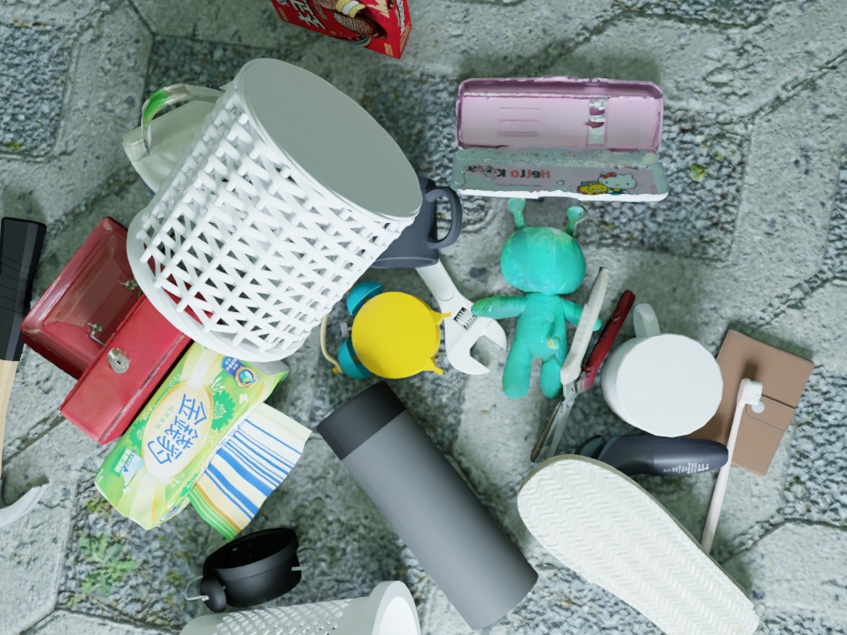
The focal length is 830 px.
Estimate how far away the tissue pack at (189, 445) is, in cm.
81.5
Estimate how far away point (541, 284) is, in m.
0.764
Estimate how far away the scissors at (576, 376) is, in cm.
79.1
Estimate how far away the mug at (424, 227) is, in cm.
79.3
